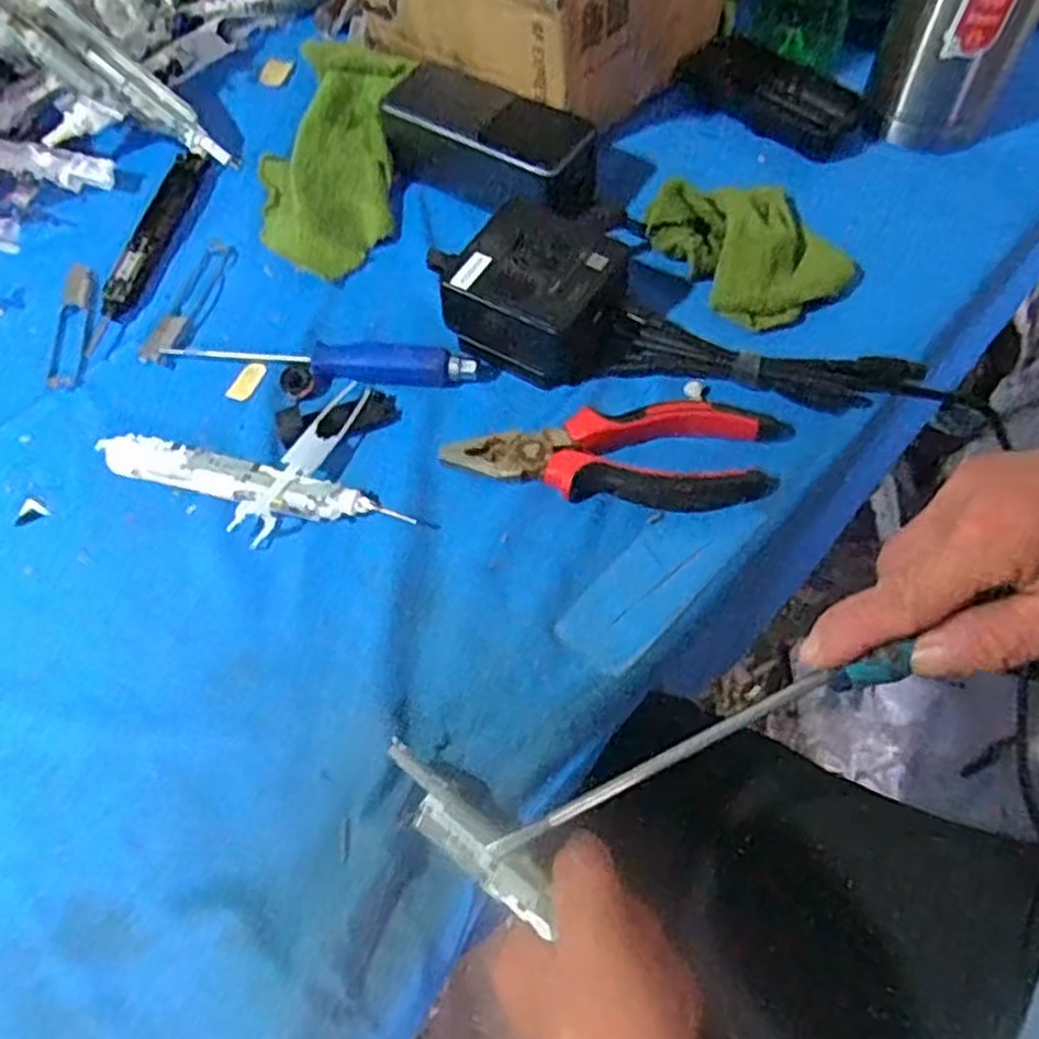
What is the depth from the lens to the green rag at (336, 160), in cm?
51.6
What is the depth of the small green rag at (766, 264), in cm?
46.5
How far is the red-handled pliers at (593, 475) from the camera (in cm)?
40.9
